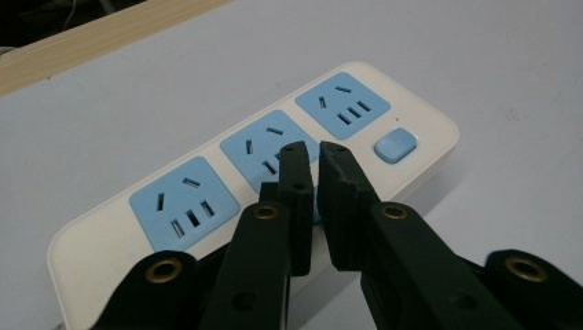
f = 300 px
the blue switch seen at column 396, row 145-the point at column 149, row 129 closer to camera	the blue switch seen at column 396, row 145
the point at column 279, row 208 depth (from camera)	74 millimeters
depth to the point at column 21, row 186	158 millimeters
the point at column 528, row 69 distance to camera	192 millimeters
distance between the power strip seen at column 227, row 138 and the blue switch seen at column 396, row 145	73 millimeters
